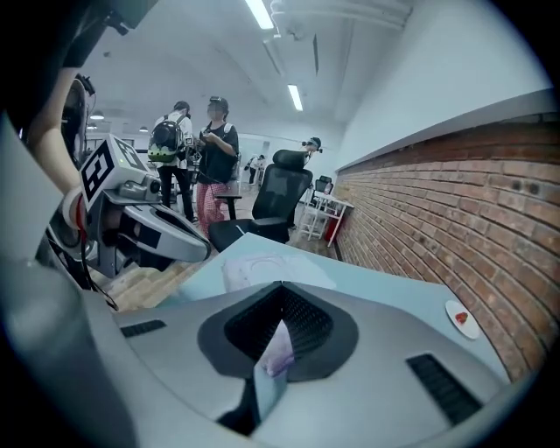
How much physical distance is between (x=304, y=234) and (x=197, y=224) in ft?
5.925

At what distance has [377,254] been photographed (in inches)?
36.38

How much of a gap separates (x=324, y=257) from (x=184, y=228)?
1.184 feet

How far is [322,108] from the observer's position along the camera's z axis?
3.260 m

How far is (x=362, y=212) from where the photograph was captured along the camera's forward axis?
1472 millimetres

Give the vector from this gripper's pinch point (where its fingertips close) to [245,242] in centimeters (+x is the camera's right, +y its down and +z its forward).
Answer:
(-9.4, 1.1, 24.8)

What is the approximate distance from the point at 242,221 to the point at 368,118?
2.188 metres

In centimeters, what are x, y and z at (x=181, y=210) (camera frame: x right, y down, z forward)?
(-178.8, -16.5, 202.3)

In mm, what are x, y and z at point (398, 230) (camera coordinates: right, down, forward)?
(802, 75, 738)

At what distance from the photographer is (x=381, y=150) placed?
101.6 centimetres

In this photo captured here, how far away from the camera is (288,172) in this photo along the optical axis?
1051mm

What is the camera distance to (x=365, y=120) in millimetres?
1572

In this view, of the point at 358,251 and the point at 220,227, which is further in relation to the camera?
the point at 358,251

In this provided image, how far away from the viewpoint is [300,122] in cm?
387.0

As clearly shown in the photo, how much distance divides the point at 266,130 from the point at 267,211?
4327mm

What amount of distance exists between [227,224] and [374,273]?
3.522 ft

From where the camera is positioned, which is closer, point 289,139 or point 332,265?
point 332,265

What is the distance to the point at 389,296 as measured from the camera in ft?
0.830

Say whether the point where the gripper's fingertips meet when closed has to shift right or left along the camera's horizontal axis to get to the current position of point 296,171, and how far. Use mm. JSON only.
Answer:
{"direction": "right", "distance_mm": 117}

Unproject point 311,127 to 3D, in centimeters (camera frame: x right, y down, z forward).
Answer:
(100.0, -310.6, 386.8)

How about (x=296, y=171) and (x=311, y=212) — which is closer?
(x=296, y=171)

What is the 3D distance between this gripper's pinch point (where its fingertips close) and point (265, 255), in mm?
109

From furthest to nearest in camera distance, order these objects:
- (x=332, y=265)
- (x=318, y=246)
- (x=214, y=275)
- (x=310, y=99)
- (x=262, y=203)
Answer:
(x=310, y=99) → (x=318, y=246) → (x=262, y=203) → (x=332, y=265) → (x=214, y=275)

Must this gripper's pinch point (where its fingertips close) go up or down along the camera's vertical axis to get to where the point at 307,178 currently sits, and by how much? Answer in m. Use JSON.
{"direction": "up", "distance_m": 0.355}

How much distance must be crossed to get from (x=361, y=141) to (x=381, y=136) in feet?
2.548

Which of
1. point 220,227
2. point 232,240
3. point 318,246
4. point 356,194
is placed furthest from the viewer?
point 318,246

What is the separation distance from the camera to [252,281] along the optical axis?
155 mm
